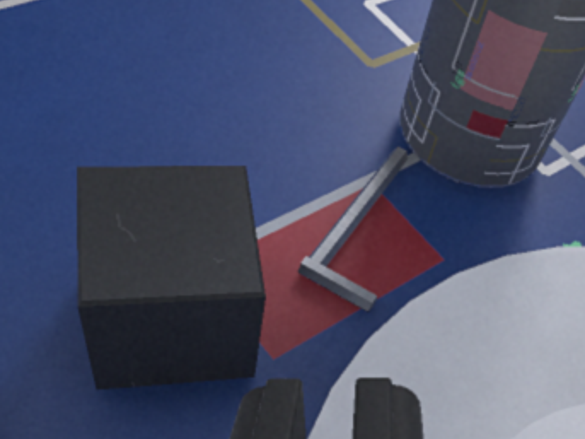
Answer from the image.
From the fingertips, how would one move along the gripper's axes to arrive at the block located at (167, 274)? Shift 3.9 cm left, 1.3 cm up and 4.3 cm forward.
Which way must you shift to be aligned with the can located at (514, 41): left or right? Hmm, right.
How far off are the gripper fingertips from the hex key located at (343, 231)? Around 10.7 cm to the hex key located at (343, 231).
